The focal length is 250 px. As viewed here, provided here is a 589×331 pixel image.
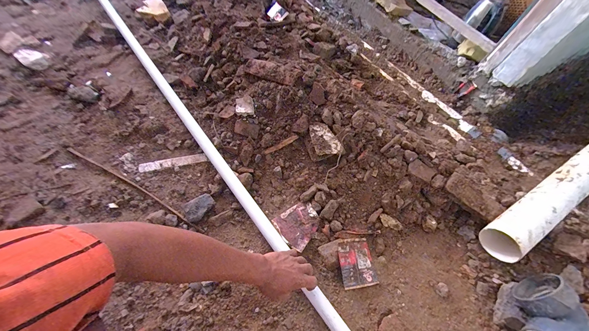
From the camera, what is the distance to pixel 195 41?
3.024 ft

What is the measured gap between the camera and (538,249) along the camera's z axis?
63.5 centimetres

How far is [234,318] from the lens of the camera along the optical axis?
1.720 ft

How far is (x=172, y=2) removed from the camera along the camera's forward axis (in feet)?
3.535

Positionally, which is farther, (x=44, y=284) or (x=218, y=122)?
(x=218, y=122)

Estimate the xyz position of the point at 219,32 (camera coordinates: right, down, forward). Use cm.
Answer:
(-27.7, -49.1, 92.6)

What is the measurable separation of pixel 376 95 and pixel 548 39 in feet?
1.775

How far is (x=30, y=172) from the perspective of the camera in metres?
0.633

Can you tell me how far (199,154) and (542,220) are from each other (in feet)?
2.890

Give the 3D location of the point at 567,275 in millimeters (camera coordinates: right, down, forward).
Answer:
(638, 257, 586)

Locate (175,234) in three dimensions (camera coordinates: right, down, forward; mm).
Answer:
(-148, 86, 313)

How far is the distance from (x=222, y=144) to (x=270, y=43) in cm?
39.6

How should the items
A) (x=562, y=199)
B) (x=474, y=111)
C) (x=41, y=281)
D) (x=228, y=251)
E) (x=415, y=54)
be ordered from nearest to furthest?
(x=41, y=281) → (x=228, y=251) → (x=562, y=199) → (x=474, y=111) → (x=415, y=54)

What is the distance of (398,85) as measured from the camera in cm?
111.4

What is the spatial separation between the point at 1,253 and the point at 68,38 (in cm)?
117.5

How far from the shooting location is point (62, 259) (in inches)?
7.90

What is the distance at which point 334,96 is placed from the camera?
725 mm

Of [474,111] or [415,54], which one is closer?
[474,111]

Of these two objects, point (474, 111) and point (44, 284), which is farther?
point (474, 111)

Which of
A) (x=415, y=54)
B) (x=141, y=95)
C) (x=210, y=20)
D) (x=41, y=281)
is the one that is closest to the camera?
(x=41, y=281)

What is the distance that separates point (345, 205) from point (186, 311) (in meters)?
0.434

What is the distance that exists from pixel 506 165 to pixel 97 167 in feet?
4.346

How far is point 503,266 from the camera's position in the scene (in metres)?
0.638
